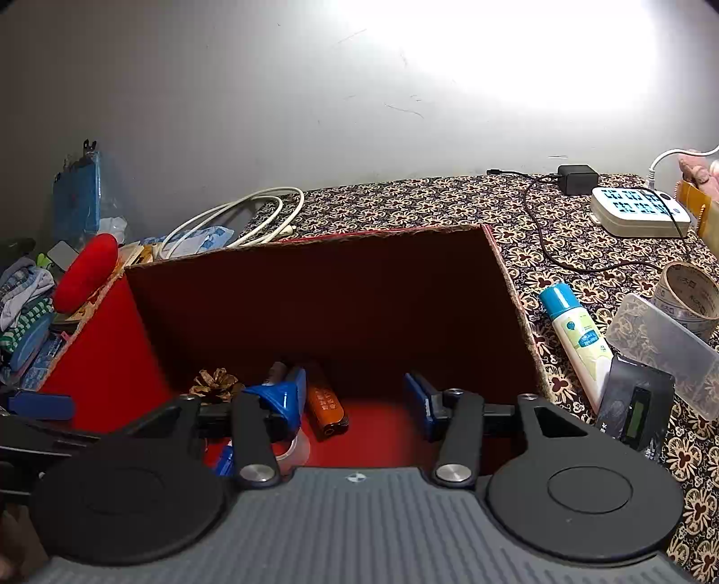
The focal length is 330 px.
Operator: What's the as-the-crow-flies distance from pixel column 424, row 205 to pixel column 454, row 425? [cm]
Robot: I'd say 46.2 centimeters.
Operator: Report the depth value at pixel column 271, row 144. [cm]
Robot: Its depth is about 57.5 centimeters.
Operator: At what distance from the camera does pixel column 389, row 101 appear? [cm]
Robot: I'd estimate 50.1 centimeters.
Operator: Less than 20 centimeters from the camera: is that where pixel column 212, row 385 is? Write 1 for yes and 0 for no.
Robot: 0
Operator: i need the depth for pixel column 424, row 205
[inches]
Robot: It's 19.7 inches away.
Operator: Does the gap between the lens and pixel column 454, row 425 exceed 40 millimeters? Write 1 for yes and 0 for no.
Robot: 1
